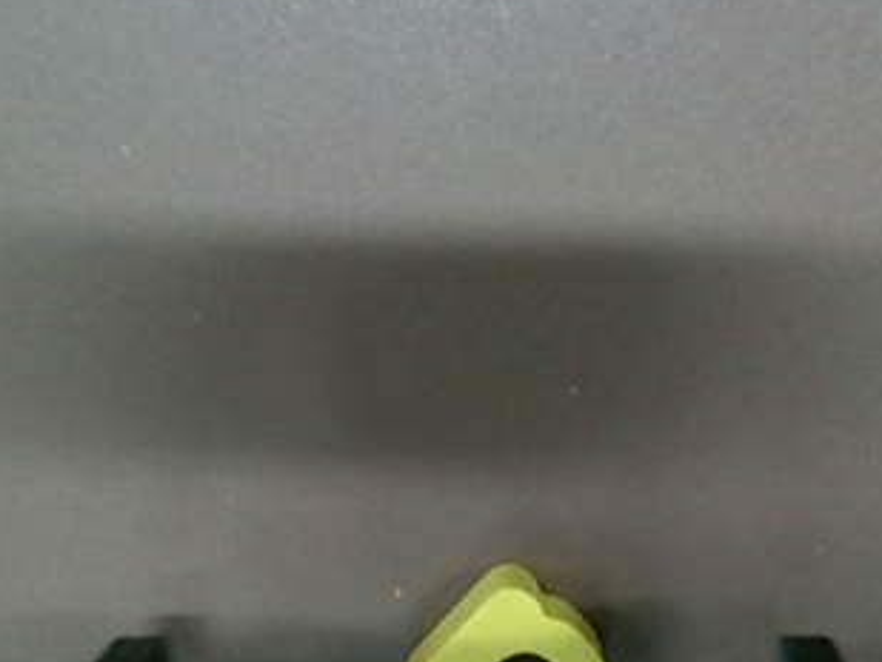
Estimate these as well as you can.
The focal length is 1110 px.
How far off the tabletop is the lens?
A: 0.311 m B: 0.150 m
B
